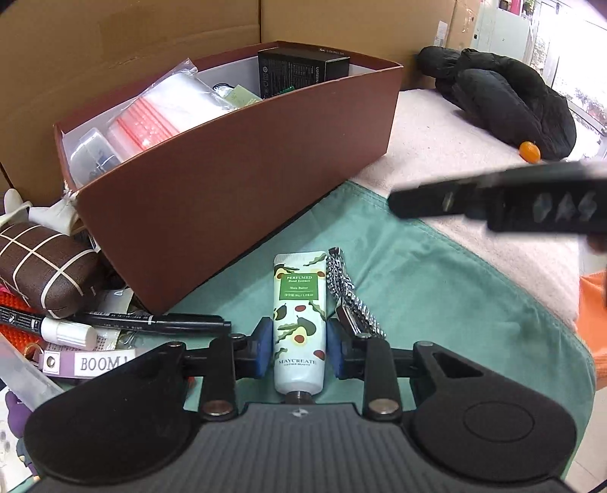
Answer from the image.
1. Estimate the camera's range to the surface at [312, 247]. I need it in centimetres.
The camera is 21.2 centimetres from the surface at [312, 247].
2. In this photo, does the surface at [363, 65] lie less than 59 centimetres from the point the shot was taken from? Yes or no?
Yes.
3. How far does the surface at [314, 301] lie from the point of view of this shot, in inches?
6.1 inches from the camera.
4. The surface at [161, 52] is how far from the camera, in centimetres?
About 20.9 centimetres.
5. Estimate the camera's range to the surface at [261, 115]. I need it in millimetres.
Looks like 138 millimetres.
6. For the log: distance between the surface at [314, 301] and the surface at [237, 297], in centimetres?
approx 5.7 centimetres
